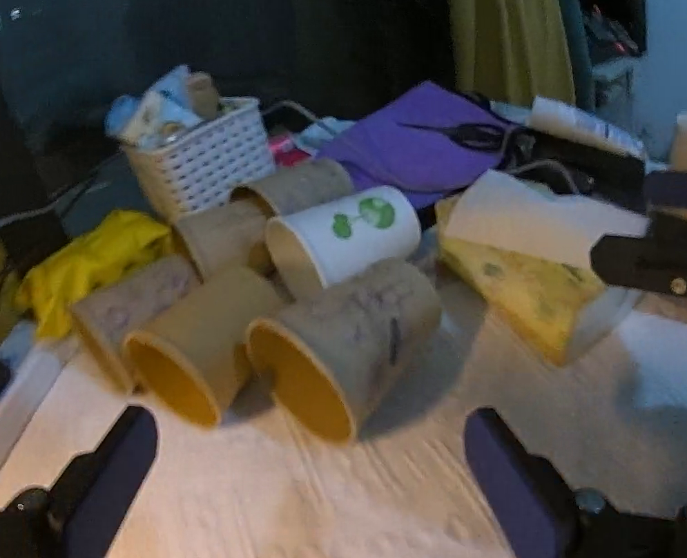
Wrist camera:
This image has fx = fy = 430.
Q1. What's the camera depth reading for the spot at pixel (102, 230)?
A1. 30.9 cm.

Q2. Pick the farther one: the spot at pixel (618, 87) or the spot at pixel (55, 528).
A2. The spot at pixel (618, 87).

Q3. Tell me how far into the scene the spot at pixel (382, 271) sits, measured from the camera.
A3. 22.2 cm.

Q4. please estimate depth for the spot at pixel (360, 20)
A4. 75.5 cm.

